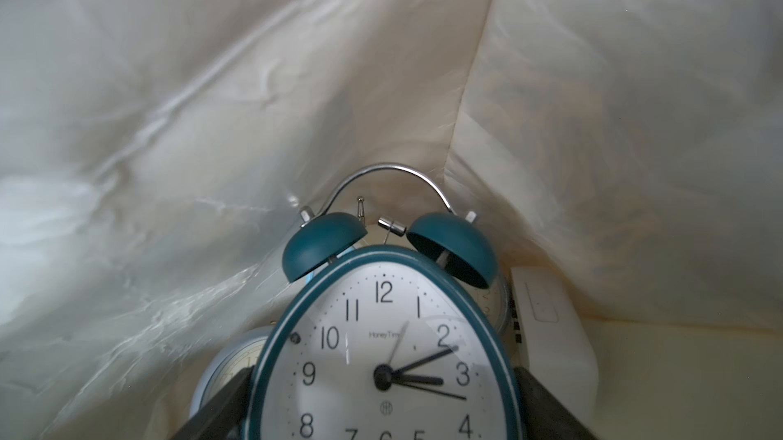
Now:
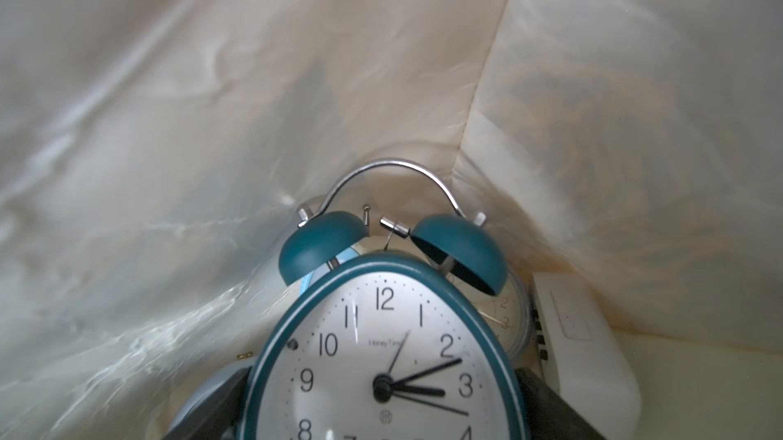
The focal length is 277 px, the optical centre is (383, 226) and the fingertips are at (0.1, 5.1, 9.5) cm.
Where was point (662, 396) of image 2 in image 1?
[620, 369]
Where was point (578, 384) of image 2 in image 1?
[544, 359]
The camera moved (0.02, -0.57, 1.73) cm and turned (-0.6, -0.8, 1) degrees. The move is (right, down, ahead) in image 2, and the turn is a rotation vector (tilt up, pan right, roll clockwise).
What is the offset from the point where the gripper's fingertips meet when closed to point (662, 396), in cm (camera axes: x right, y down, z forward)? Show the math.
Match in image 1: (620, 369)
Lens distortion: small
With the camera's turn undone = (620, 369) rotated by (0.6, 0.8, -1) degrees = (628, 363)
Parallax in x = 628 − 662 = -34 px
Pixels from centre = 628 − 383 = 245 px
Depth = (focal length × move right − pixels from centre × move ahead) ÷ parallax = (277 × 0.02 − 245 × 1.73) ÷ (-34) = (5.54 − 423.85) ÷ (-34) = -418.31 ÷ (-34) = 12.3 cm
Right of the camera ≈ 12.4 cm
Down from the camera ≈ 7.1 cm
Offset = (right, down, depth) − fingertips = (12.4, 7.1, 12.3) − (0.1, 5.1, 9.5) = (12.3, 2.0, 2.8) cm
Between the fingers? no
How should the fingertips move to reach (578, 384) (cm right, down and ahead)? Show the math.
Match in image 1: (544, 359)
Lens distortion: small
With the camera's turn undone = (544, 359) rotated by (0.6, 0.8, -1) degrees = (551, 354)
Parallax in y = 354 − 384 = -30 px
Pixels from centre = 354 − 226 = 128 px
Depth = (focal length × move down − pixels from centre × move ahead) ÷ parallax = (277 × (-0.57) − 128 × 1.73) ÷ (-30) = (-157.89 − 221.44) ÷ (-30) = -379.33 ÷ (-30) = 12.6 cm
Right of the camera ≈ 8.9 cm
Down from the camera ≈ 6.7 cm
Offset = (right, down, depth) − fingertips = (8.9, 6.7, 12.6) − (0.1, 5.1, 9.5) = (8.8, 1.6, 3.1) cm
Between the fingers? no
